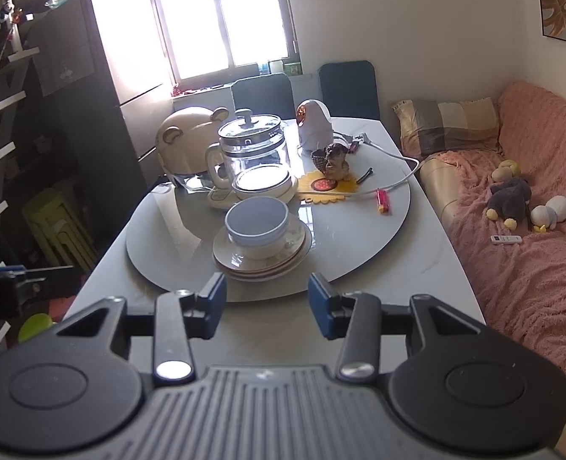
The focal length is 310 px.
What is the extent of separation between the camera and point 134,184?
67.91 inches

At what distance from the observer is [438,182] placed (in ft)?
4.89

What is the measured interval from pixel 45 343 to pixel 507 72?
2425 mm

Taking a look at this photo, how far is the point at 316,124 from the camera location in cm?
94.5

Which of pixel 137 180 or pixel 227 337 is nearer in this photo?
pixel 227 337

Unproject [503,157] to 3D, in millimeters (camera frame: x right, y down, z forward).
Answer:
(1360, -411, 1530)

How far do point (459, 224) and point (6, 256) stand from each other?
270.3cm

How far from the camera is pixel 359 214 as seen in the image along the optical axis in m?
0.70

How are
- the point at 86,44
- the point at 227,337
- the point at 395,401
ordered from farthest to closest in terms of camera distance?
the point at 86,44
the point at 227,337
the point at 395,401

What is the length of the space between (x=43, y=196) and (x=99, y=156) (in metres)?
0.46

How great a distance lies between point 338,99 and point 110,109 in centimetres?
135.4

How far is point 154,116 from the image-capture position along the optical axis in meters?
1.73

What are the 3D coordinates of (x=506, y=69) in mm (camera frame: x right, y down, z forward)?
(1552, -1039, 1520)

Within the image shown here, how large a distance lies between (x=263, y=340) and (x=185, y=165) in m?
0.56

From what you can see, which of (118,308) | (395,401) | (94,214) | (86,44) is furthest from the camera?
(94,214)

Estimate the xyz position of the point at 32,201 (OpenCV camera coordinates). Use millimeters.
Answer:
(-1551, -148, 1485)

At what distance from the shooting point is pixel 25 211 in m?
1.42

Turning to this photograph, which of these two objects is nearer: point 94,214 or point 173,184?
point 173,184

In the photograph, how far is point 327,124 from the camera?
37.74 inches

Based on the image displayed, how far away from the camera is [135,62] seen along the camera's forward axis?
4.982 ft

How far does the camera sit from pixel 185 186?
0.95m

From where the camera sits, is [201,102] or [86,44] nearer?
[86,44]

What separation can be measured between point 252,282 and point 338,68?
1593 mm
